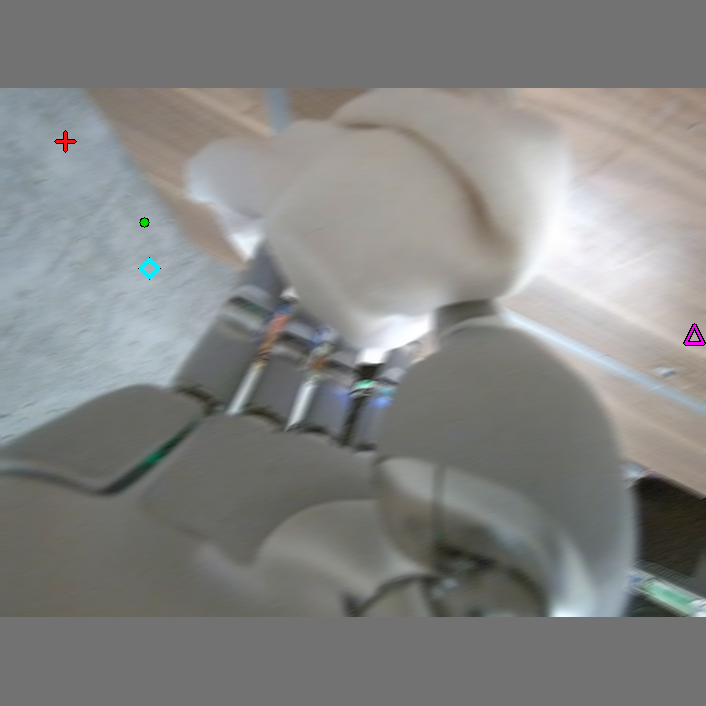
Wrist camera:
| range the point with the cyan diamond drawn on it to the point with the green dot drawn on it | 0.072 m |
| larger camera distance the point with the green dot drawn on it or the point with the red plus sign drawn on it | the point with the green dot drawn on it |
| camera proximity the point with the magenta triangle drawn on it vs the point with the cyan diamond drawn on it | the point with the magenta triangle drawn on it |
